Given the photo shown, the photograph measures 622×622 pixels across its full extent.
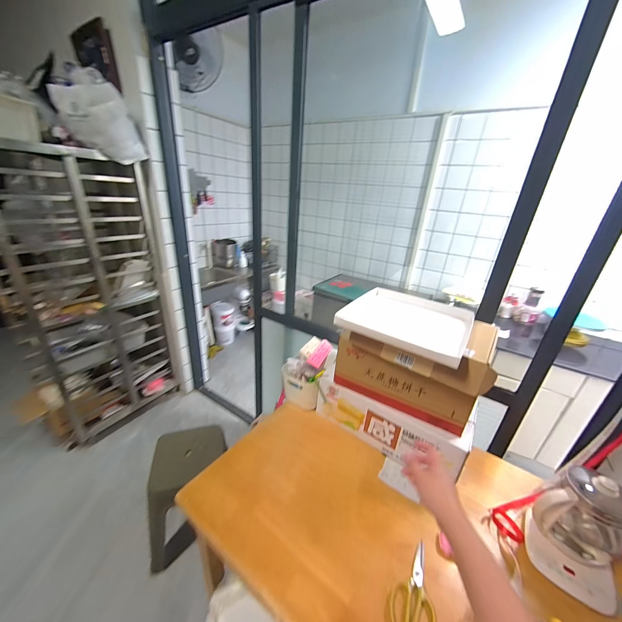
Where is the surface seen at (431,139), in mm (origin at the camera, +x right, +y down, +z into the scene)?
(853, -1217, 1879)

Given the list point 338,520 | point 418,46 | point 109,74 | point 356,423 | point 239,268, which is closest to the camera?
point 338,520

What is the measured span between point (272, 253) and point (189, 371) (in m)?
1.480

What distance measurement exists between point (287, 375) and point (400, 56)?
2305 mm

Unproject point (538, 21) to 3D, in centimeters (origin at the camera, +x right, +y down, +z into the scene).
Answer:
(122.2, -155.5, 142.4)

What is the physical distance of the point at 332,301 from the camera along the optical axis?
85.70 inches

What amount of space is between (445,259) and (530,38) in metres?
1.268

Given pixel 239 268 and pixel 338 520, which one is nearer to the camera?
pixel 338 520

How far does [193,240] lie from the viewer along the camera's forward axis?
173.4 cm

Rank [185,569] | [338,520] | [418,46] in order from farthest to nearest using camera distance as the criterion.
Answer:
1. [418,46]
2. [185,569]
3. [338,520]

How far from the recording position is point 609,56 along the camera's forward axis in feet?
3.798

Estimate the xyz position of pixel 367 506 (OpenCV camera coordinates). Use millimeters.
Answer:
(155, 541, 735)

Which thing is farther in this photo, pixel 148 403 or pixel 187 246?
pixel 148 403

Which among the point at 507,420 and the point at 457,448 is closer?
the point at 457,448

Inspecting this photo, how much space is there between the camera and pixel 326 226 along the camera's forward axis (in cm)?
250.6

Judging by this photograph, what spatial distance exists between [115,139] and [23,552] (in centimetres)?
188.0

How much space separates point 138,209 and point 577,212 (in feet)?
8.244

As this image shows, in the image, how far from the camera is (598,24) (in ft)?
1.899

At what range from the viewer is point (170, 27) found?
1319 millimetres

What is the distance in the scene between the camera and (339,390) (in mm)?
945

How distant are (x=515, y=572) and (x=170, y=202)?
2.039 meters

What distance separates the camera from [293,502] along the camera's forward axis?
742 millimetres

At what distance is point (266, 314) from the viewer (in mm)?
1468
